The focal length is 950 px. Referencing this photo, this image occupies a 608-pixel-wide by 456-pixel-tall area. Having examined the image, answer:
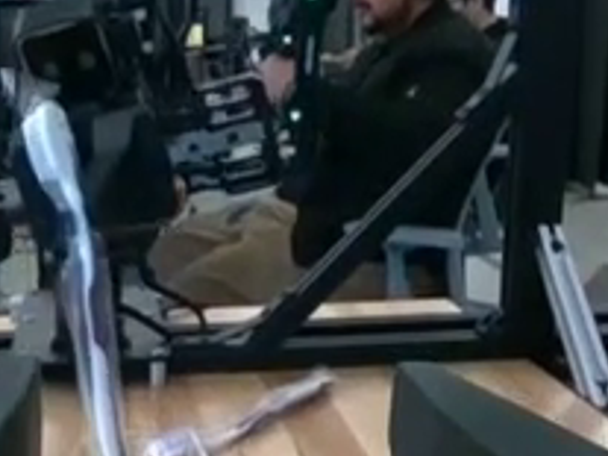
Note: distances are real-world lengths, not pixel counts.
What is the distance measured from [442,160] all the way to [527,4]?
0.440 ft

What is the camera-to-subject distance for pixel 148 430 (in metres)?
0.66

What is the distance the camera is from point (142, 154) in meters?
0.45

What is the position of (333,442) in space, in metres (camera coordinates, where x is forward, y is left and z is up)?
(0.653, -0.017, -0.145)

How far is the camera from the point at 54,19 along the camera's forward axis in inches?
18.26

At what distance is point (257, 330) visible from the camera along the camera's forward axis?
0.79 metres

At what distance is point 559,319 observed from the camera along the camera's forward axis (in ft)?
2.61

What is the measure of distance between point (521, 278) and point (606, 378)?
0.11m

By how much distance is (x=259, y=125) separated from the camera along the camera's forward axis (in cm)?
48.5

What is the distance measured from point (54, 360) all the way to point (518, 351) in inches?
15.17

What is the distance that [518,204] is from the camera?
0.82 meters

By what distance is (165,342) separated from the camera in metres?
0.78

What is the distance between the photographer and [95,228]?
0.42m

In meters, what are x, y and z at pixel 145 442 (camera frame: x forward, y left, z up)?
(0.637, 0.109, -0.146)

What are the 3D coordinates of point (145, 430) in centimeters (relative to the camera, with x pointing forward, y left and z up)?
(66.0, 11.3, -14.3)
